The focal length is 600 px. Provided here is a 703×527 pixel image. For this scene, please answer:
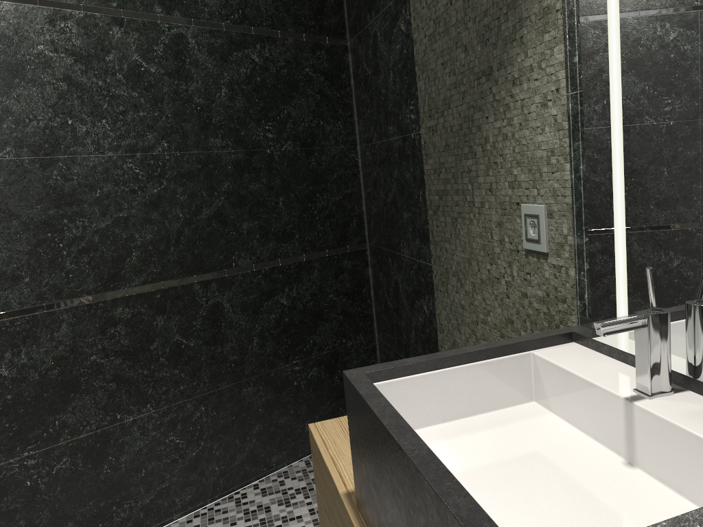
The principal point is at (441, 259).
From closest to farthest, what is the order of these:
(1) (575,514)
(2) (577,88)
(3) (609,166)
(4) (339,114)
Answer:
(1) (575,514)
(3) (609,166)
(2) (577,88)
(4) (339,114)

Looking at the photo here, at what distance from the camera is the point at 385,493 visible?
1078 mm

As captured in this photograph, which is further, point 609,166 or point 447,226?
point 447,226

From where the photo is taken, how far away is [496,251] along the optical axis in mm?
1927

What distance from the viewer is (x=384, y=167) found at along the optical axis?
2.97 metres

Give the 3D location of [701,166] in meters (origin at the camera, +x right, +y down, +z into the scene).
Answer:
(0.45, -0.16, 1.04)

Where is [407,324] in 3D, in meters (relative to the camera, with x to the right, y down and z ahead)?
(-0.17, 0.32, 2.95)

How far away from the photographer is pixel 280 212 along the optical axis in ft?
9.92

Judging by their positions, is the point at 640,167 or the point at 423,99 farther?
the point at 423,99

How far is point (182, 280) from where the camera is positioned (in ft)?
8.74

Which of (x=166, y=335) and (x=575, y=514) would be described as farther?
(x=166, y=335)

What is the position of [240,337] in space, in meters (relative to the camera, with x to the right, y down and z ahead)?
(-0.97, 0.38, 2.89)

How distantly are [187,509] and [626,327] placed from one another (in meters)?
2.44

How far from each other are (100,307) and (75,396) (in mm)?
358

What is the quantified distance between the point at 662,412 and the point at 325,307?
7.98ft

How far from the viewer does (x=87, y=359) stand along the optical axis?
2.39 meters

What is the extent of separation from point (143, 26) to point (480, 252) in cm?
173

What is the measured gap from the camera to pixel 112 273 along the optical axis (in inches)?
96.3

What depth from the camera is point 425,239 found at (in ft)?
8.36

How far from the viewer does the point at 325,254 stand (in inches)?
128

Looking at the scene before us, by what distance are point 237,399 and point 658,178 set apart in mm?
2384

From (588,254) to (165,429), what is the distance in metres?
2.10

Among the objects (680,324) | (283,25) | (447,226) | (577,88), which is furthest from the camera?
(283,25)
